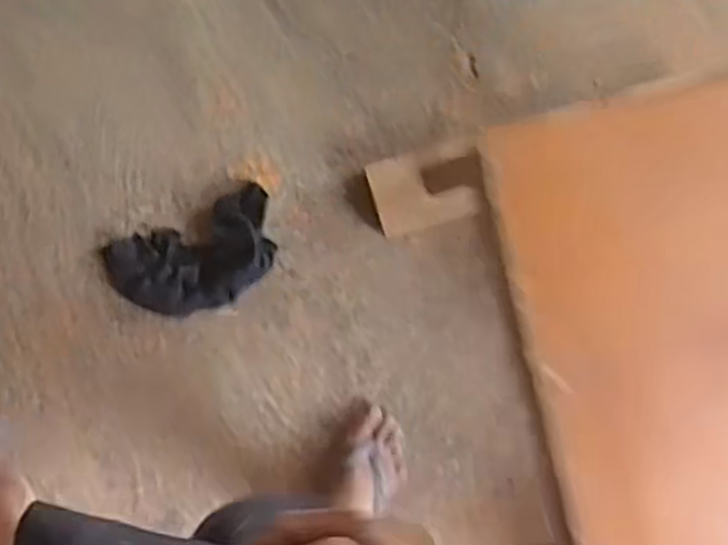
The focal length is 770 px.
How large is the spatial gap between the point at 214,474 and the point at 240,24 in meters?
0.682

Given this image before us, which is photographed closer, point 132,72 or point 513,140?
point 513,140

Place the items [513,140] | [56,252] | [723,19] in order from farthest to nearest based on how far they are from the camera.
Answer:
[723,19] → [56,252] → [513,140]

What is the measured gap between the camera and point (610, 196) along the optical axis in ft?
1.074

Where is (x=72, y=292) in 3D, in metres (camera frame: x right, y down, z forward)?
(-0.429, 0.029, 1.148)

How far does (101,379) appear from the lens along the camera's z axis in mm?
1155

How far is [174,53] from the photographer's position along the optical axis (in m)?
1.165

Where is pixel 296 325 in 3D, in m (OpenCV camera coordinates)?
(-0.103, 0.080, 1.181)

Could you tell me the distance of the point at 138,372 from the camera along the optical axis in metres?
1.161

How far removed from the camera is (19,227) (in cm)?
114.0

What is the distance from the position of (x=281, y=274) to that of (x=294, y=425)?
0.232m

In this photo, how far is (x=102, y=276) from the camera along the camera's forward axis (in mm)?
1153

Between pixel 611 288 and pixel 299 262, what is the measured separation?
2.863 ft

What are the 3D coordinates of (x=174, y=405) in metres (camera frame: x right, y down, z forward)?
(-0.283, 0.198, 1.165)

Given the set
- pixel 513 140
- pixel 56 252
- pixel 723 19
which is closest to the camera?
pixel 513 140

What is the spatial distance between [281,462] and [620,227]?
928mm

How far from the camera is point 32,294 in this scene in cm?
114.4

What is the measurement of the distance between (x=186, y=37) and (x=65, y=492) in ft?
2.282

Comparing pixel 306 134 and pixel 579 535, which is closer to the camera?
pixel 579 535

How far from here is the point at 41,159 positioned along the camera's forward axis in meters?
1.143

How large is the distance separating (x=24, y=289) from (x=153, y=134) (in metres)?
0.294

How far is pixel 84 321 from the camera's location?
1147 millimetres
